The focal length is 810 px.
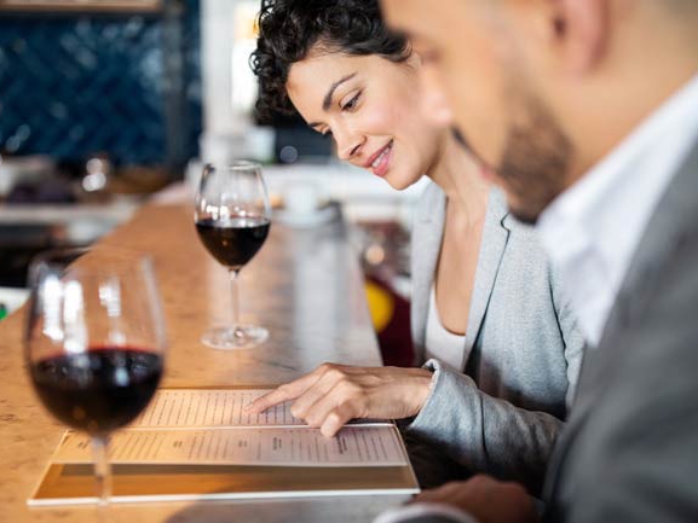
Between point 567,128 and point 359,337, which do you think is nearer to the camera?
point 567,128

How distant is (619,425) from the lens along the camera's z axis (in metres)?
0.59

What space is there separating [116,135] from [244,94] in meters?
0.92

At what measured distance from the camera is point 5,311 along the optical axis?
5.64 feet

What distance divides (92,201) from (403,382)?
3.46 m

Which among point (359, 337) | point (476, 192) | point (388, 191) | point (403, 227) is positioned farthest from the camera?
point (388, 191)

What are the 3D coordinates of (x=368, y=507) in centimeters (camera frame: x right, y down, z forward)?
(2, 25, 82)

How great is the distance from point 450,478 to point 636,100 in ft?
2.66

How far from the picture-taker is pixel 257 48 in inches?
66.8

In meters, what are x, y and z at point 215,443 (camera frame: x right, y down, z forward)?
(-0.16, 0.21, 0.95)

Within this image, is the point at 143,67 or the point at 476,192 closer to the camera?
the point at 476,192

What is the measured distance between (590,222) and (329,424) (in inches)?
16.0

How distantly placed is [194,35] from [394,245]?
2497 mm

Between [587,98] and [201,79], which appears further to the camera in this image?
[201,79]

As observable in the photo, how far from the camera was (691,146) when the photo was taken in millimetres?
676

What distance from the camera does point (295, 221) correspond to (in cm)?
243

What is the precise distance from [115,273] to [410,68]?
3.28 feet

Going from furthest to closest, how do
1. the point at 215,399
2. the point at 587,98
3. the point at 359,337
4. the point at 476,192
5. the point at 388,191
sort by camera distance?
1. the point at 388,191
2. the point at 476,192
3. the point at 359,337
4. the point at 215,399
5. the point at 587,98

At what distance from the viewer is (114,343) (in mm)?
728

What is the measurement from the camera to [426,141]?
164 centimetres

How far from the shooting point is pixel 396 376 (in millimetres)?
1121

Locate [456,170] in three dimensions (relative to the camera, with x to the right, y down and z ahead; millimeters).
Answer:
(234, -197, 1764)

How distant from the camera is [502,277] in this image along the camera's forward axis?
1.48 meters
